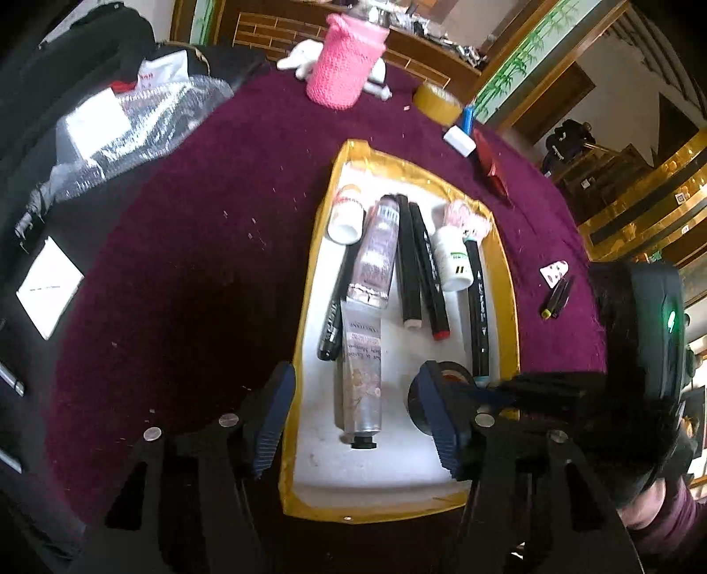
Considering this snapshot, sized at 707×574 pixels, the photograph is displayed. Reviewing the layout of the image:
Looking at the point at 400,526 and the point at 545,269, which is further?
the point at 545,269

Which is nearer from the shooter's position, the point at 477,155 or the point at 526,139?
the point at 477,155

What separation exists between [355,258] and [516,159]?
2.161ft

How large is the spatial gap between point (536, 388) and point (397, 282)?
5.53 inches

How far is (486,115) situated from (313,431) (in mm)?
1566

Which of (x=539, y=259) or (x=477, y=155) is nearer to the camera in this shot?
(x=539, y=259)

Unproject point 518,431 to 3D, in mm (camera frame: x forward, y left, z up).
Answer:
(67, -52, -42)

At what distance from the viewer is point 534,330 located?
0.302 m

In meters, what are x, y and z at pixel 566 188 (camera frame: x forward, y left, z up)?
(2.390, -2.632, 1.365)

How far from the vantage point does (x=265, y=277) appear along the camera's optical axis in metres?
0.190

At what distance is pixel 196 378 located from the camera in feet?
0.478

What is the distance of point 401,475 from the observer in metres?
0.167

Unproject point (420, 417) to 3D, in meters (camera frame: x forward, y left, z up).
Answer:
(0.182, -0.048, -0.088)

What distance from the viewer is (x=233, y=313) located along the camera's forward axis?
0.171 m

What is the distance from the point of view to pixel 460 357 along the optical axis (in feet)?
0.737

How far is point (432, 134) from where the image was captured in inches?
15.68

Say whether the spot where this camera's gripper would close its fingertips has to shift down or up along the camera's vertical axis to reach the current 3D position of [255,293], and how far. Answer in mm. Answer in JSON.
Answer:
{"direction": "up", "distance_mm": 38}

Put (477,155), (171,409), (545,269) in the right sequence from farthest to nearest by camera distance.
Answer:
1. (477,155)
2. (545,269)
3. (171,409)

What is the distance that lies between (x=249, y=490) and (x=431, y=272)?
22.1 centimetres

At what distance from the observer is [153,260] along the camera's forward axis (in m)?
0.157

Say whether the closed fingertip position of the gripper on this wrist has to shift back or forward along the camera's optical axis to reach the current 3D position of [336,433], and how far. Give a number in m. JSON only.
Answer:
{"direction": "forward", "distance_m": 0.034}

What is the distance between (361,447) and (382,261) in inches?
5.71

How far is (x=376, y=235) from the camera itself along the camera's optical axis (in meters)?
0.227

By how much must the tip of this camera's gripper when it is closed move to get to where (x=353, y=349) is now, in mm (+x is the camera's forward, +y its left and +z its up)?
(48, 0, 1)

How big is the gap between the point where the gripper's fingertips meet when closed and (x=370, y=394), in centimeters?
4.8

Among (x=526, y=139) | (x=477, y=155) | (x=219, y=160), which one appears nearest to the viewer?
(x=219, y=160)

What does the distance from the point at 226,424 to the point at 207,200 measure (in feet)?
0.623
